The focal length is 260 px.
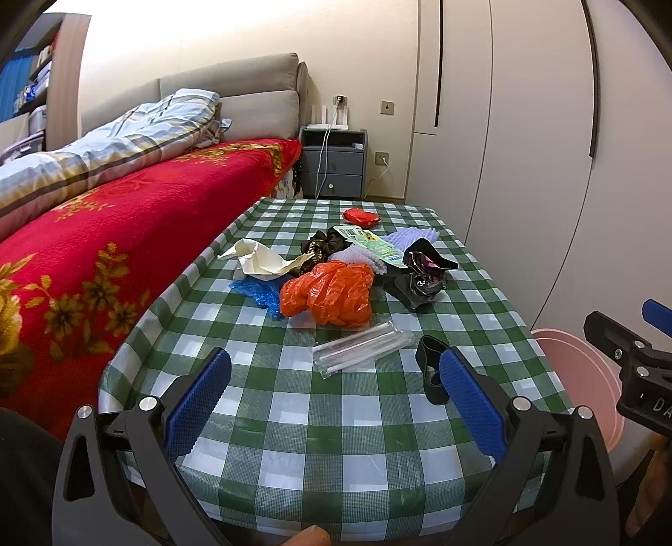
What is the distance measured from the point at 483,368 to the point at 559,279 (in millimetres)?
364

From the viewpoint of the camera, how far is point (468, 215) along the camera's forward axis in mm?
826

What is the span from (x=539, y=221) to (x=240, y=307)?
633 millimetres

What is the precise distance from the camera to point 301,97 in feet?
4.022

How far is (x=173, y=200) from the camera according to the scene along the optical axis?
330mm

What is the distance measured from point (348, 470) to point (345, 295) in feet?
0.523

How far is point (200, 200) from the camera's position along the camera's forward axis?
39.0cm

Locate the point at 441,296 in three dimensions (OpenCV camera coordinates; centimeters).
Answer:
(14.7, 3.3, 34.6)

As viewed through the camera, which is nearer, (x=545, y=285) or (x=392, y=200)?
(x=545, y=285)

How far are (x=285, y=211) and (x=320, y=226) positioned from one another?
5.07 inches

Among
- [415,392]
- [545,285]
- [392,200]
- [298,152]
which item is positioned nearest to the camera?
[415,392]

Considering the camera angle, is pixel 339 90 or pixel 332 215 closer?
pixel 332 215

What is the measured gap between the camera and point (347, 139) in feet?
4.177

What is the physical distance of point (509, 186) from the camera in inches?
22.75

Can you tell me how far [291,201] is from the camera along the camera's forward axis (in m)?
0.687

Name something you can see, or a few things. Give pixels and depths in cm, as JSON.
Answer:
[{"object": "checked table", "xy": [302, 406], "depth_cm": 20.0}]

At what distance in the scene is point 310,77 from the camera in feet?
4.177

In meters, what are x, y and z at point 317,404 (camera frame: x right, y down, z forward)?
(-0.016, 0.112, 0.203)
